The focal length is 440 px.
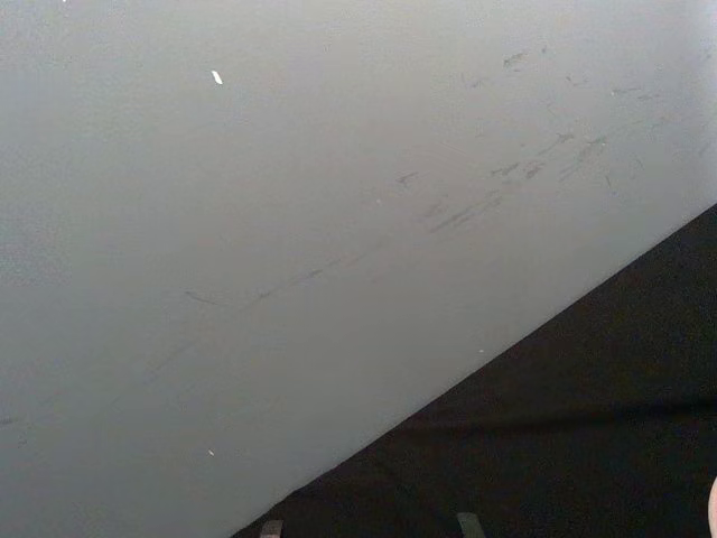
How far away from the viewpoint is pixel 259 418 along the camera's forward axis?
0.396 meters

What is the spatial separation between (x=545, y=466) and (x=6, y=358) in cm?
37.7

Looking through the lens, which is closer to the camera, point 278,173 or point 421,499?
point 421,499

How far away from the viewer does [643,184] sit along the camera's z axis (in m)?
0.488

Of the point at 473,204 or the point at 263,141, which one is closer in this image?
the point at 263,141

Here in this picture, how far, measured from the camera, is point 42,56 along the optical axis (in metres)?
0.294

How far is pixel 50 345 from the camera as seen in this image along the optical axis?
328 mm

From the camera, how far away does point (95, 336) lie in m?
0.338

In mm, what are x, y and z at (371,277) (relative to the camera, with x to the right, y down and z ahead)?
(10, 14, 410)

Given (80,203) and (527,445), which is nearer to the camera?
(527,445)

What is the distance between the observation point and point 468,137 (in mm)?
419

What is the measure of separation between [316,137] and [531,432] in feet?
0.897

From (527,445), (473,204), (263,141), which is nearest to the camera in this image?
(527,445)

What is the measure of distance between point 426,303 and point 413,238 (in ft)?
0.218

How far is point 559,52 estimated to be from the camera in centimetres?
43.7

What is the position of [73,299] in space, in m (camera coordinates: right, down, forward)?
(-0.215, 0.028, 0.328)

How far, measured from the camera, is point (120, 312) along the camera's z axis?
34.1cm

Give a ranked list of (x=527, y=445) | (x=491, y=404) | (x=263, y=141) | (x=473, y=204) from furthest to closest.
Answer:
(x=473, y=204) > (x=263, y=141) > (x=491, y=404) > (x=527, y=445)

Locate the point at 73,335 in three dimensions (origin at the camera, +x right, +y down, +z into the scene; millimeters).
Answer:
(-218, 56, 332)

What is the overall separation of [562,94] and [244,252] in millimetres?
353

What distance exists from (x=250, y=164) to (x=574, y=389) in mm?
290

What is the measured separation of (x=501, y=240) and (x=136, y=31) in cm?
36.5

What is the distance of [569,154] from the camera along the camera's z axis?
0.464 meters
